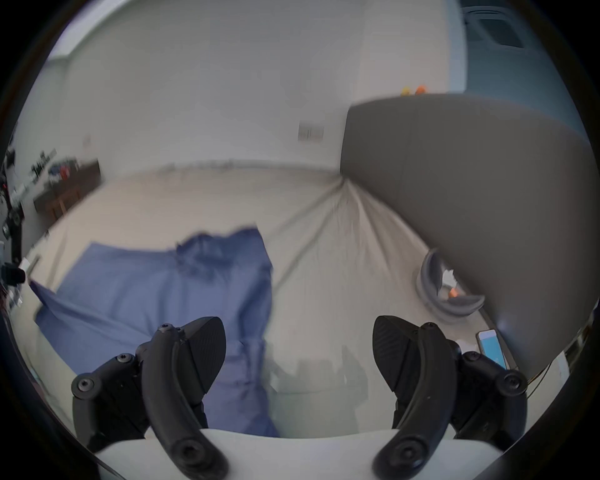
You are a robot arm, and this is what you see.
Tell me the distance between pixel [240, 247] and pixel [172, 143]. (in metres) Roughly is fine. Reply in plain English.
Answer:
I'd say 1.24m.
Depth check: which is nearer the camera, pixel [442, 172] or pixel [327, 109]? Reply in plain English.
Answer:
It looks like pixel [442, 172] is nearer.
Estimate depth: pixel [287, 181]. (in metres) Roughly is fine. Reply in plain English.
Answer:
0.84m, roughly.
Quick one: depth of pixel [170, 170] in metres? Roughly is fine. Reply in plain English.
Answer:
Its depth is about 1.01m.
